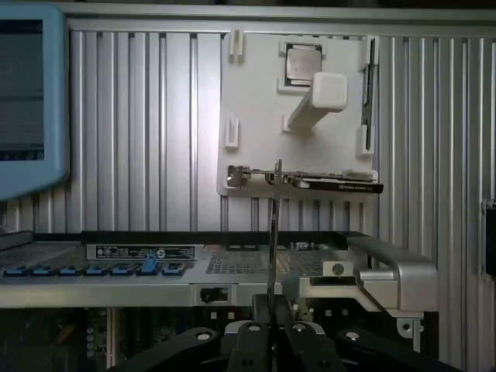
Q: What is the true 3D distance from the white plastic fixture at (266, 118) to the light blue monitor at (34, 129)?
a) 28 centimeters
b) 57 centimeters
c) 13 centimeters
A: a
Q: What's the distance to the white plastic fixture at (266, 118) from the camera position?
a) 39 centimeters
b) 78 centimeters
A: a
